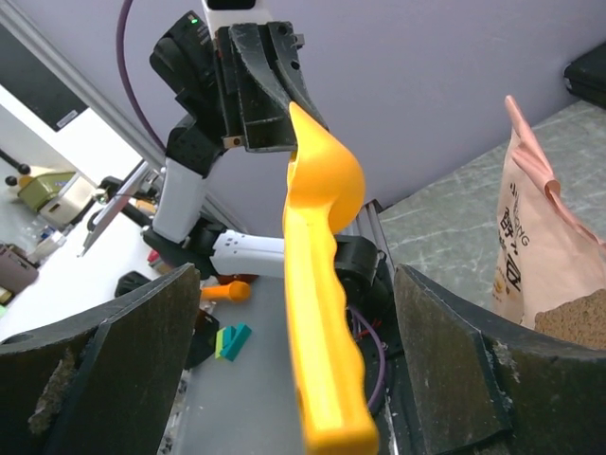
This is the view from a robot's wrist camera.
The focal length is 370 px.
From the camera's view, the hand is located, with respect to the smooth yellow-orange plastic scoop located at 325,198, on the left.
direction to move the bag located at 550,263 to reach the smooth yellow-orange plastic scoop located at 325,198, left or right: left
